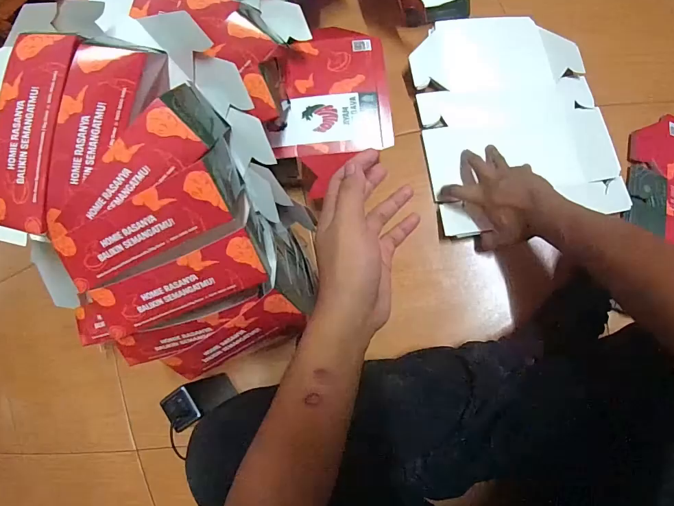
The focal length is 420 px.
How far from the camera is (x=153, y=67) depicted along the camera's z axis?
1.129 feet

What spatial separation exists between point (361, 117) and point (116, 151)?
12.54 inches

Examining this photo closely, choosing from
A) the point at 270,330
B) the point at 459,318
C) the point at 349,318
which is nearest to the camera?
the point at 349,318

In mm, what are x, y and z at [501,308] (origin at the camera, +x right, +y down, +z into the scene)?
(228, 74, 551)

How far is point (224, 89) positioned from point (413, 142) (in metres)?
0.31

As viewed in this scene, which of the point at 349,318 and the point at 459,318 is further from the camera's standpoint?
the point at 459,318

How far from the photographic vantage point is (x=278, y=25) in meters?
0.47

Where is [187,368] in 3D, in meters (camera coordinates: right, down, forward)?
(-0.170, 0.126, 0.444)

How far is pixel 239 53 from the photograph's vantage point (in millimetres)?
384

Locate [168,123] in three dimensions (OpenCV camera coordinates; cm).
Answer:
(-12.7, -10.1, 29.2)

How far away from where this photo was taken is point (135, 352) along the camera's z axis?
1.343 feet

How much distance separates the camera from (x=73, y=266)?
13.11 inches

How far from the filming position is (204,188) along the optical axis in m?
0.32

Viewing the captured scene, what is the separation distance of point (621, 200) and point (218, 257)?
0.54m

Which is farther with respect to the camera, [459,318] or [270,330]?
[459,318]

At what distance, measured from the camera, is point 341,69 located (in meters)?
0.53

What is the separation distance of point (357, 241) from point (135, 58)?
228 millimetres

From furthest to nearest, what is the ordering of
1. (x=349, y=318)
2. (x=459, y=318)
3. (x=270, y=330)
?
(x=459, y=318) > (x=270, y=330) > (x=349, y=318)

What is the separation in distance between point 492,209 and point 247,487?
1.356 ft

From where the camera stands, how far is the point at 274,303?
411 millimetres

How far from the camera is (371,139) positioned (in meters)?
0.52

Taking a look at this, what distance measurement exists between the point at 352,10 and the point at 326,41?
0.646 ft
